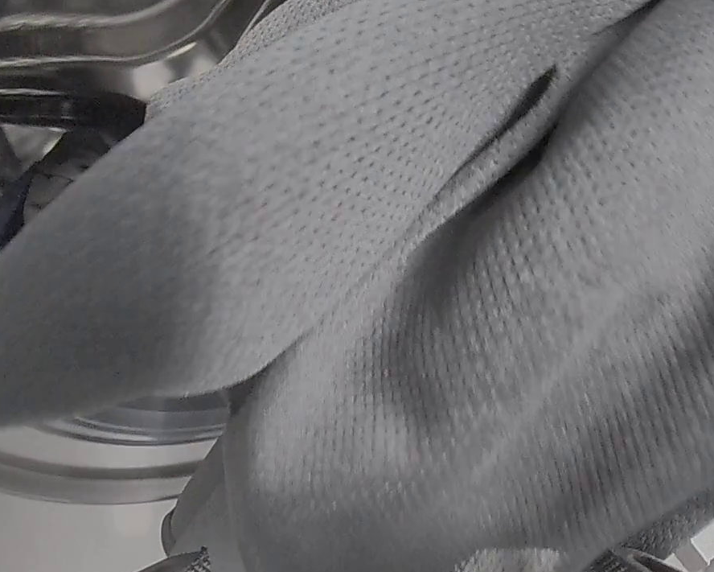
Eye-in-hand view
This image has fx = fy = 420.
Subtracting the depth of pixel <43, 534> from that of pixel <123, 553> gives six centimetres.
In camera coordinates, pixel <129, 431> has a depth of twenty-three centimetres.
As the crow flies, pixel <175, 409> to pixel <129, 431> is three centimetres.
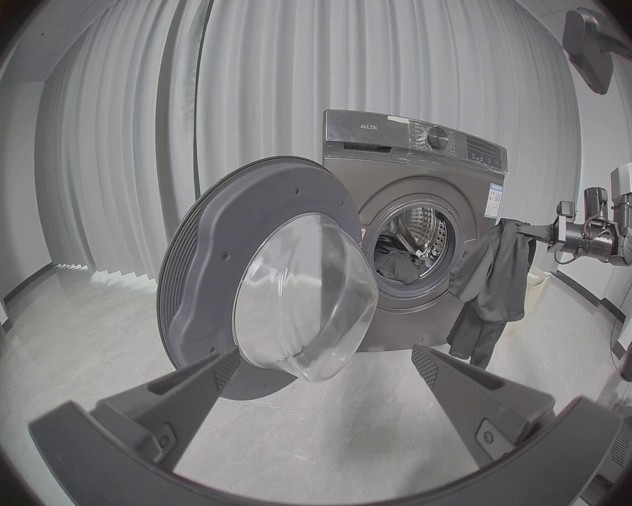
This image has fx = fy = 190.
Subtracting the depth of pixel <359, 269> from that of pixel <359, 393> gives twenty centimetres.
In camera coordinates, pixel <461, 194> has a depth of forty-four centimetres.
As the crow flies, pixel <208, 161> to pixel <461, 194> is one hundred nineteen centimetres.
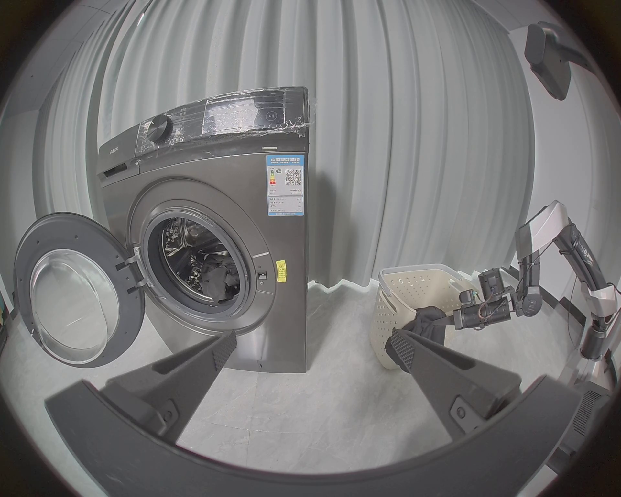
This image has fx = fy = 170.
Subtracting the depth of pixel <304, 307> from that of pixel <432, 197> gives forty-four centimetres.
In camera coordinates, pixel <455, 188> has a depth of eighty-three centimetres.
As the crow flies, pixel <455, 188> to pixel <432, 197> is twenty-one centimetres.
